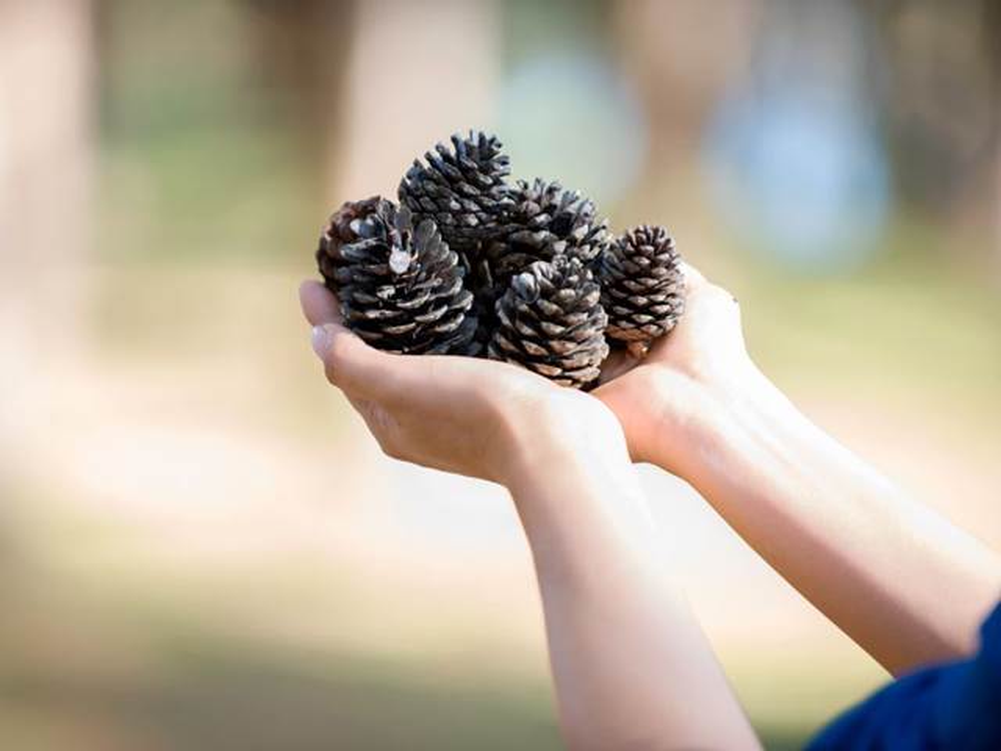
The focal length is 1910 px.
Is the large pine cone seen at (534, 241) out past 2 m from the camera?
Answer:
no
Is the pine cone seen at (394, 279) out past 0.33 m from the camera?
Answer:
yes
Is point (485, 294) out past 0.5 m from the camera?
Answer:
yes
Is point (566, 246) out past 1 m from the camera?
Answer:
no
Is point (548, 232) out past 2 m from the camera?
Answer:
no
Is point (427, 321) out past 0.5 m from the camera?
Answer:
yes
